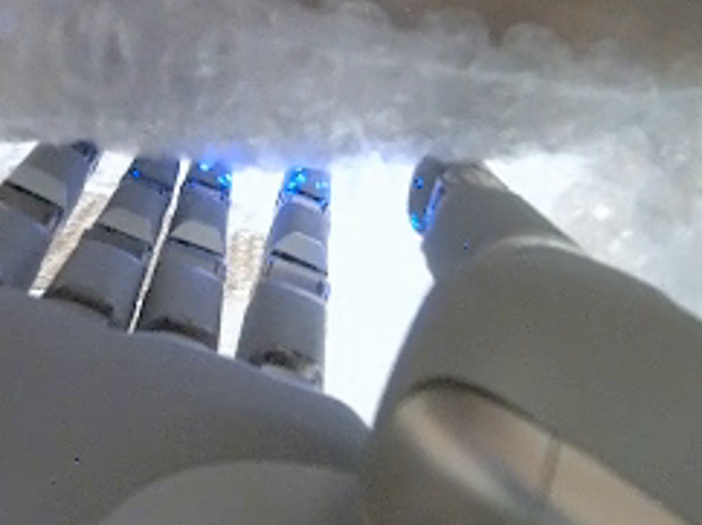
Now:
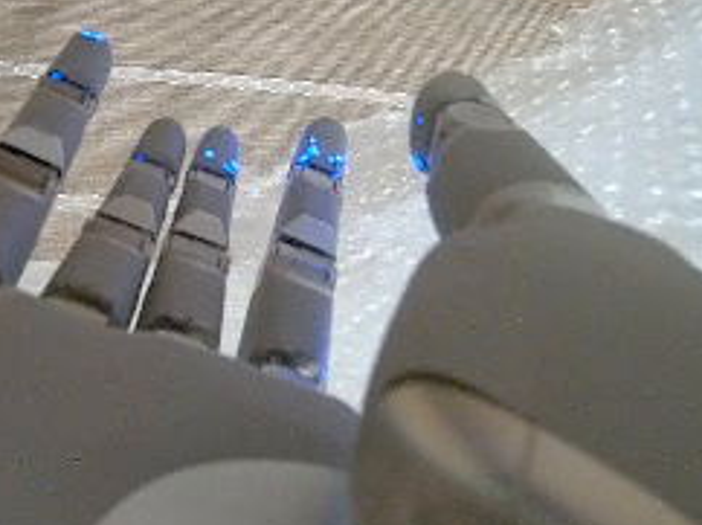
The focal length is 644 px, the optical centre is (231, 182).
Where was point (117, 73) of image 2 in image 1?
out of view
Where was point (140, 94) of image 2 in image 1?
out of view
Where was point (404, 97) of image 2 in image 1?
hidden
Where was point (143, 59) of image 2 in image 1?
out of view
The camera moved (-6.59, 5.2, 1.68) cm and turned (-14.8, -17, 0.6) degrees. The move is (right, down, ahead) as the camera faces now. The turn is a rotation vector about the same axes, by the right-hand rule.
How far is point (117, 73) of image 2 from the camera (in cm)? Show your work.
In image 1: out of view, so can't triangulate
Estimated depth ≈ 56.0 cm
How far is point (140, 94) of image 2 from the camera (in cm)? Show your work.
In image 1: out of view, so can't triangulate
Estimated depth ≈ 56.6 cm
